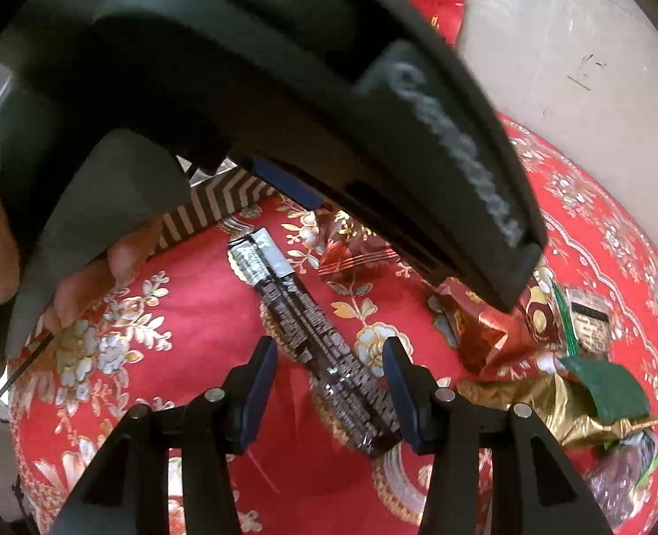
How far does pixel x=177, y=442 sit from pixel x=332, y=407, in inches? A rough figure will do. 3 in
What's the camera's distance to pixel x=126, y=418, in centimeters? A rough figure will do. 6 cm
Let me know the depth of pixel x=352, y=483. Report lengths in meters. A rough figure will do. 0.09 m
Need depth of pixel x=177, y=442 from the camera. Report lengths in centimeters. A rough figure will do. 6 cm
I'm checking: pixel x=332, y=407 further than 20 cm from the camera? no
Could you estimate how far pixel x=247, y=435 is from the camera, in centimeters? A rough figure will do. 7 cm
